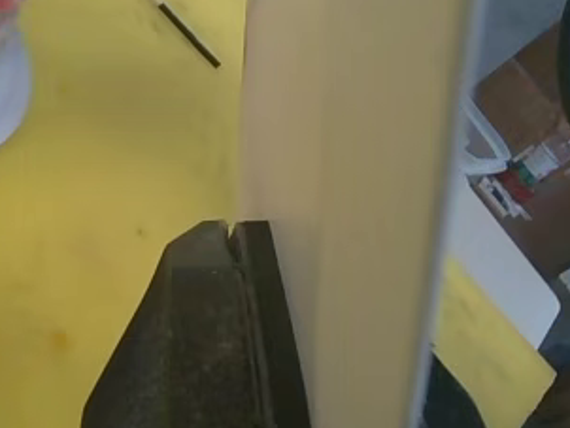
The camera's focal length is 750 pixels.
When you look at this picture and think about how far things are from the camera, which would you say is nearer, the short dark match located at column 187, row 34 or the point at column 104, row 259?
point at column 104, row 259
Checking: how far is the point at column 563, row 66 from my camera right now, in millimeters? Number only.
193
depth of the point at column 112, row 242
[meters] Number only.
0.231
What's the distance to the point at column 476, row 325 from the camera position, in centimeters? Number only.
42.9
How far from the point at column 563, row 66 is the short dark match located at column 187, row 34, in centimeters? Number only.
21.6
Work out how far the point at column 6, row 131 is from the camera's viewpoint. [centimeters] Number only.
20.8
